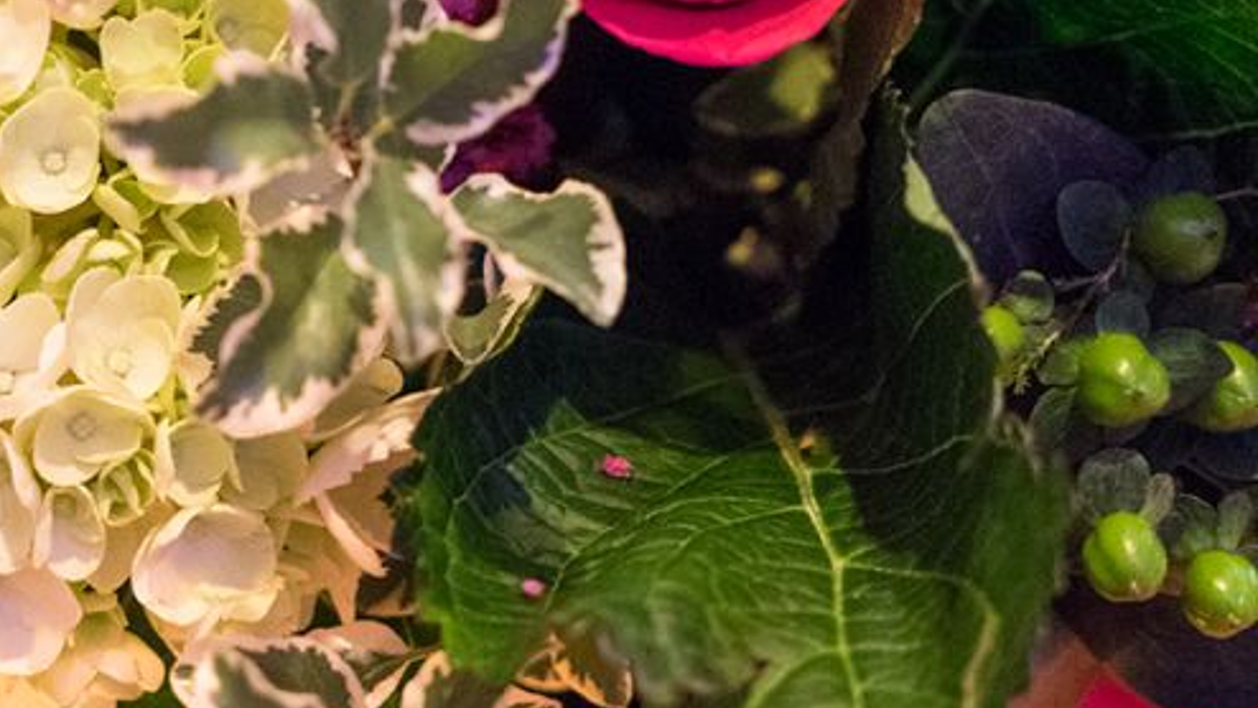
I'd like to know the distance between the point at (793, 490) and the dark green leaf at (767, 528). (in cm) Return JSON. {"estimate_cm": 0.9}
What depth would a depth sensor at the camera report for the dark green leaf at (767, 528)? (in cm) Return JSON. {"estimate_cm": 48.2}
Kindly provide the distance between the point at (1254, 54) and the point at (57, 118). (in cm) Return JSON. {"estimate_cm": 13.8}
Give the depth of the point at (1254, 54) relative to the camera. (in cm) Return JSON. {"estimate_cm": 49.9}
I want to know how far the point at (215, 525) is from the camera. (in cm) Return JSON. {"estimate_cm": 48.3}
